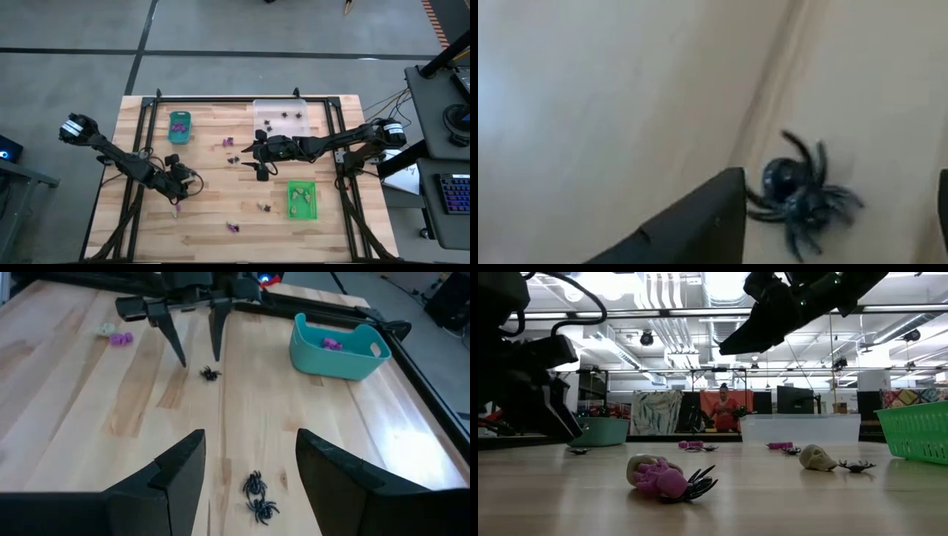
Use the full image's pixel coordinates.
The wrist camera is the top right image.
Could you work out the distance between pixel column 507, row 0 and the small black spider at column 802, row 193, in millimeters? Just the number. 134
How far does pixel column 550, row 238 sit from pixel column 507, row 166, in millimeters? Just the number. 30
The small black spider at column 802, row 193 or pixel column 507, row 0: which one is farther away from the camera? pixel column 507, row 0
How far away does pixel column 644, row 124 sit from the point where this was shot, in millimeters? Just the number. 156
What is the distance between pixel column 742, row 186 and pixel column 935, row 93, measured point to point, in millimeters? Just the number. 67
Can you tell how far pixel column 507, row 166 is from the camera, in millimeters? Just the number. 166
